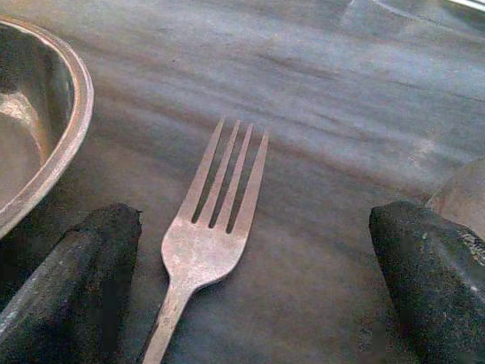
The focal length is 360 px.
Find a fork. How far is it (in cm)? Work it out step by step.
Location: (201, 252)
Edge pixels: (161, 254), (217, 280)
Apparent span = √((217 − 161)² + (280 − 254)²) = 62 px
Actual span ≈ 1.8 cm
Distance from the camera = focal length × actual span / apparent span = 360 × 1.8 / 62 = 10.5 cm
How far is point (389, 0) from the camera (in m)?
0.284
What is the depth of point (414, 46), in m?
0.227
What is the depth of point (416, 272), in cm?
7.6
